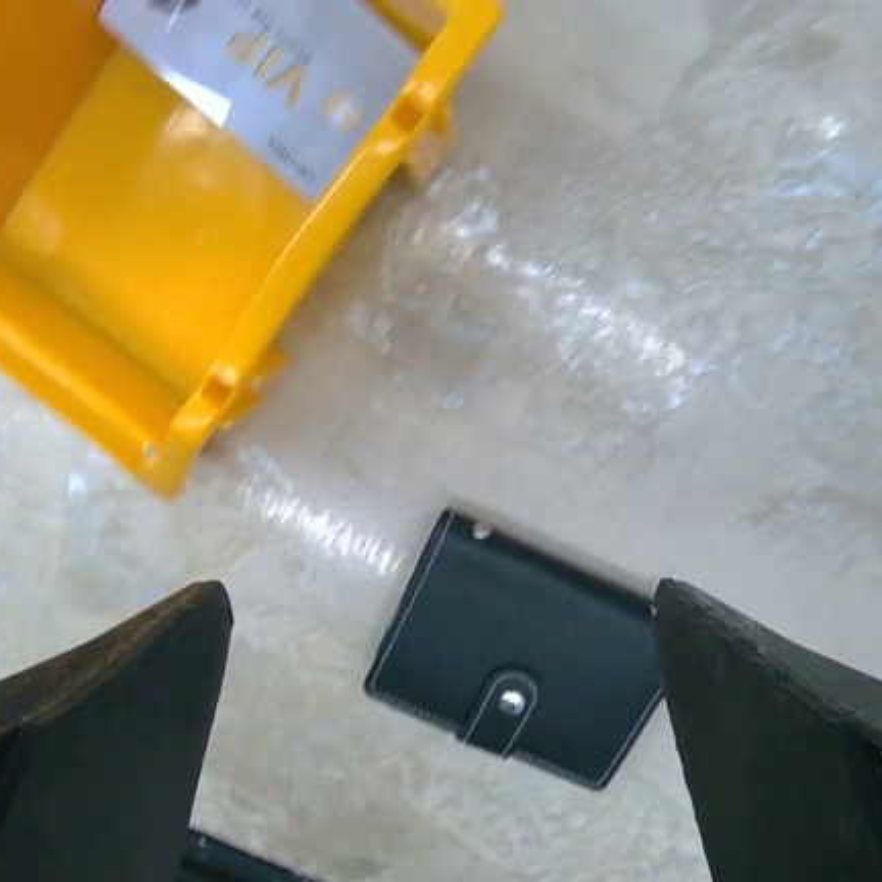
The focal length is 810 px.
Query: Would the card holder at (515, 652) make it through a 4cm-wide passage? (yes/no)
Result: no
Query: Estimate how far from the lens the yellow bin at (47, 203) is. Answer in centimeters. Tell me briefly.
Result: Relative to the camera, the yellow bin at (47, 203) sits at a depth of 27.7cm.
